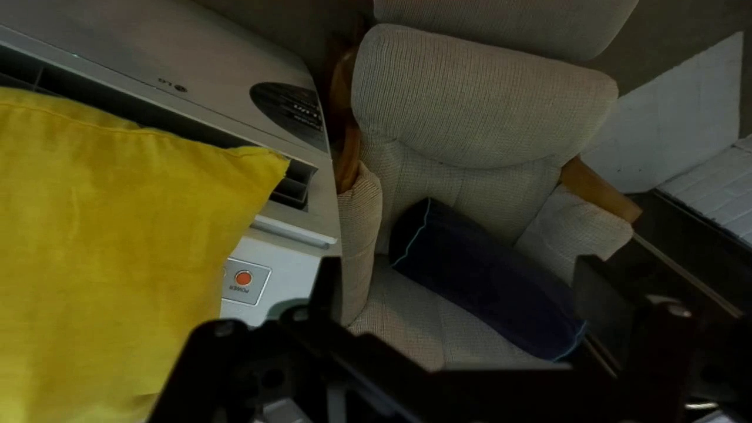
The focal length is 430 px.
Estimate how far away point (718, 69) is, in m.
1.47
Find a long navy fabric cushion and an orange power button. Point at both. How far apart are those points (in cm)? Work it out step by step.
Long navy fabric cushion: pixel (447, 254), depth ~ 85.3 cm
Orange power button: pixel (244, 277), depth ~ 45.4 cm
Offset across the image ~ 28.0 cm
Depth offset = 85.3 - 45.4 = 39.9 cm
Distance = sqrt(offset across the image**2 + depth offset**2) = sqrt(28.0**2 + 39.9**2) = 48.7 cm
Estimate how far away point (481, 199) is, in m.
0.94
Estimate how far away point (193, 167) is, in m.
0.32
